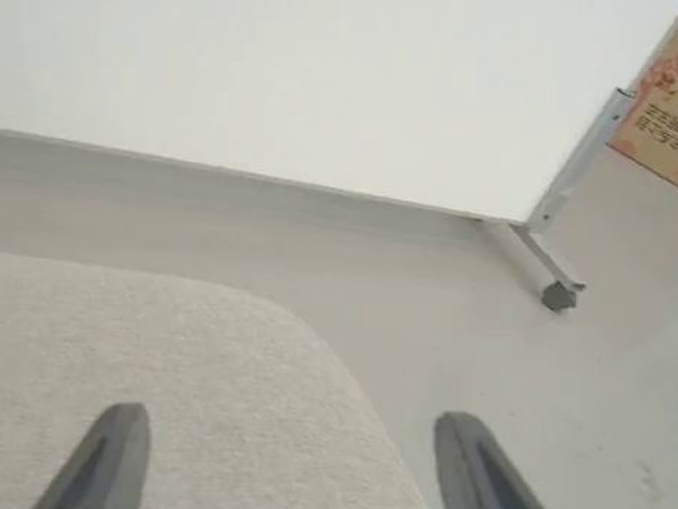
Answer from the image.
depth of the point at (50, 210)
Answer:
897 millimetres
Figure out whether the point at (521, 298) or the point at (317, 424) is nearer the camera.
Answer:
the point at (317, 424)
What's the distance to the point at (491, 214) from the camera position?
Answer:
1283 millimetres
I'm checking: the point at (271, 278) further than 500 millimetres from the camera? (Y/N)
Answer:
Y
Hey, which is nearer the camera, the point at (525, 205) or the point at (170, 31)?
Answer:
the point at (170, 31)
